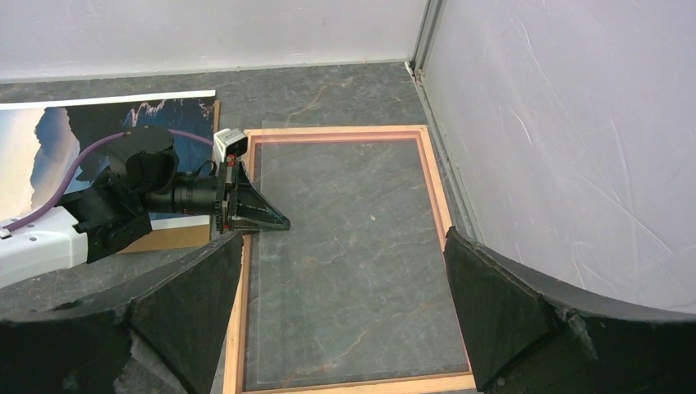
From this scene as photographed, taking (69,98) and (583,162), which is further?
(69,98)

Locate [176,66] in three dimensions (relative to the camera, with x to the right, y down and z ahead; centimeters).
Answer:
(-35.3, -27.2, 73.0)

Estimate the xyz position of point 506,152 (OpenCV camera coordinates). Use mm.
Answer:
(236, -68, 520)

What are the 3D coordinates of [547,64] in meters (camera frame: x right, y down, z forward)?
(0.240, -0.160, 0.421)

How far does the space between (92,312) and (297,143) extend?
23.49 inches

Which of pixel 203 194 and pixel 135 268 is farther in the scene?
pixel 135 268

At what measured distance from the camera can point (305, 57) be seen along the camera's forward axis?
0.762m

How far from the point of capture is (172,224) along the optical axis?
0.550 m

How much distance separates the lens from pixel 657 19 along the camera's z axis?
292 millimetres

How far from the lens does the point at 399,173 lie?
62.9cm

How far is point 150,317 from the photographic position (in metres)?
0.079

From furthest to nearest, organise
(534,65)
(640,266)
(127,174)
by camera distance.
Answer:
(534,65) → (127,174) → (640,266)

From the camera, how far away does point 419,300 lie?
0.515m

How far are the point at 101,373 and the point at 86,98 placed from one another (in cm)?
79.1

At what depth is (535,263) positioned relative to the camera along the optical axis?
48.0 centimetres

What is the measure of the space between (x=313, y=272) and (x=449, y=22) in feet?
1.709

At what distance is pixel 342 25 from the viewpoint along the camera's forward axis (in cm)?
72.3

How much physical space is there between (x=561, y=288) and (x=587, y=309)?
1.9cm

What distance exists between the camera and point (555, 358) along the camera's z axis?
0.071 m

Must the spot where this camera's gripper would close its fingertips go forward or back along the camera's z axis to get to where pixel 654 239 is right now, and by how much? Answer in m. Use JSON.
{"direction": "forward", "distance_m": 0.162}

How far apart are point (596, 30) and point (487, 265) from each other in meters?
0.372

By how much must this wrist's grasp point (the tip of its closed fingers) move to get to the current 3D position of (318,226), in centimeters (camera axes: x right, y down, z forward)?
(-4.3, 2.8, 41.8)

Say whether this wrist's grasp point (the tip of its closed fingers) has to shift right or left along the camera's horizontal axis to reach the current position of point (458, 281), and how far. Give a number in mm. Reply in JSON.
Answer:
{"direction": "right", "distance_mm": 43}

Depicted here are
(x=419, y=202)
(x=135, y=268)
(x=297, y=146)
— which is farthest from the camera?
(x=297, y=146)

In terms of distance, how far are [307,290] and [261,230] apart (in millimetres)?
110

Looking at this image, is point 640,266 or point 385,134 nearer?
point 640,266

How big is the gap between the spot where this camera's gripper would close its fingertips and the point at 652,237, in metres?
0.320
